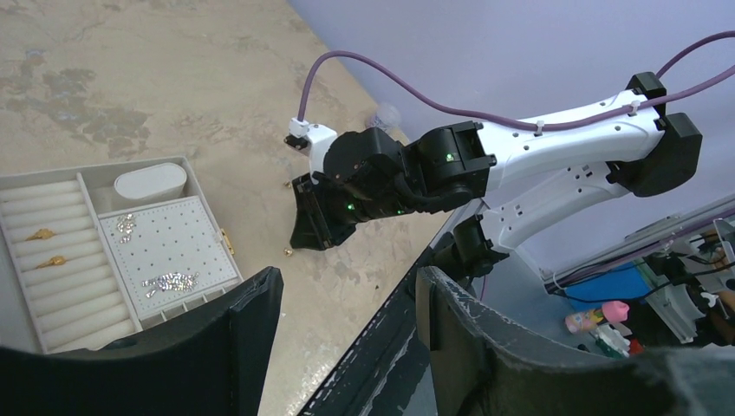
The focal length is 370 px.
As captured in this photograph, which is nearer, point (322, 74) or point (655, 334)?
point (322, 74)

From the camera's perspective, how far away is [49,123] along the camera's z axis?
0.439m

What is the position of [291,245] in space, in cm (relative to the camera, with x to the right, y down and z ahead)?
(-11.8, 4.9, 53.8)

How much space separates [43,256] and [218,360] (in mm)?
342

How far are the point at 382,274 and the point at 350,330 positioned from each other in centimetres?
12.1

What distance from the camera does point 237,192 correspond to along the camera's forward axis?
1.772ft

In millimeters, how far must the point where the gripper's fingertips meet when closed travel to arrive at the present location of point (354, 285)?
442

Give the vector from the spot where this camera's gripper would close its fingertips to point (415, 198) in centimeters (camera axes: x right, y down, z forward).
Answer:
(5.2, -3.9, 23.8)

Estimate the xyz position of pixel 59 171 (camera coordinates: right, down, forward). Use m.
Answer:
(-0.293, -0.038, 0.343)

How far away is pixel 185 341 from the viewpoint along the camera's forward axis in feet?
0.240

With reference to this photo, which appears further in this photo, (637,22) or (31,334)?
(637,22)

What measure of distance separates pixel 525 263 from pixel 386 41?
0.619 m

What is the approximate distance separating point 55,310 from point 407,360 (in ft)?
1.403

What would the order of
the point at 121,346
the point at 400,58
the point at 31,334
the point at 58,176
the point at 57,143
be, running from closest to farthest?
the point at 121,346, the point at 31,334, the point at 58,176, the point at 57,143, the point at 400,58

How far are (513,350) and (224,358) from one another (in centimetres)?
6.5

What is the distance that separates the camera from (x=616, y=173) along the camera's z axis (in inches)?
17.68

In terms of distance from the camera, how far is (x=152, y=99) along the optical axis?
1.760 ft

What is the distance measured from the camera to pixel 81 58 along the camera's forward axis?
50.4cm

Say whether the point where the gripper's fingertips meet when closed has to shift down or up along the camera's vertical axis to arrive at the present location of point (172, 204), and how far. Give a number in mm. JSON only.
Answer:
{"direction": "up", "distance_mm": 32}

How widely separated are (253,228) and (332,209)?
14.1 centimetres

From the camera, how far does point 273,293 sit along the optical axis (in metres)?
0.129

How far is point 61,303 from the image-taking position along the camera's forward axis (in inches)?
12.15

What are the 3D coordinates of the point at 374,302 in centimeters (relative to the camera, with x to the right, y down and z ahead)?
(0.1, 14.2, 58.6)

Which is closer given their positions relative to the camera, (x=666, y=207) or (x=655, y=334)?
(x=666, y=207)

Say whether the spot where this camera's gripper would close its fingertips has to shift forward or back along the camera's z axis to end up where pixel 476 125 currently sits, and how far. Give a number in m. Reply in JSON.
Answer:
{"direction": "forward", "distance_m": 0.243}

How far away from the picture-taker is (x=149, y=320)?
335mm

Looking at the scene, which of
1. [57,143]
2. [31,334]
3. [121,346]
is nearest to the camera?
[121,346]
